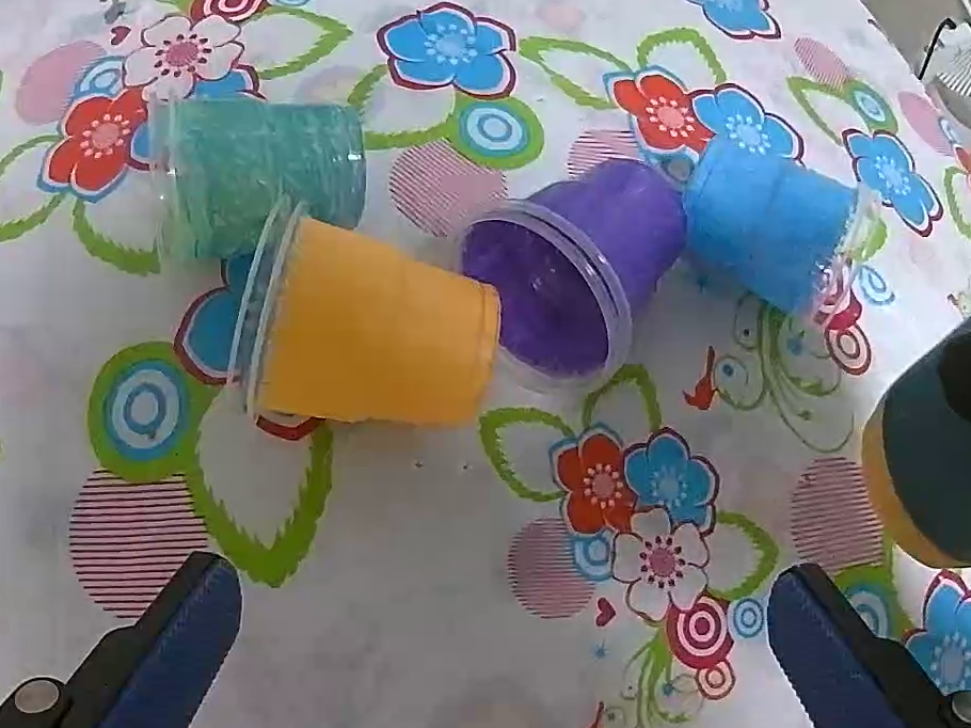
The orange cup located at x=353, y=329: how wide? I need it in centimeters. Format: JSON Answer: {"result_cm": 8.1}
Order the blue cup located at x=768, y=218 and the purple cup located at x=614, y=257 by distance to the camera: which is closest? Format: JSON Answer: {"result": "purple cup"}
Could you estimate how far the orange cup located at x=353, y=329 is from the camera? I need it in centimeters. Format: JSON Answer: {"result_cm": 19.4}
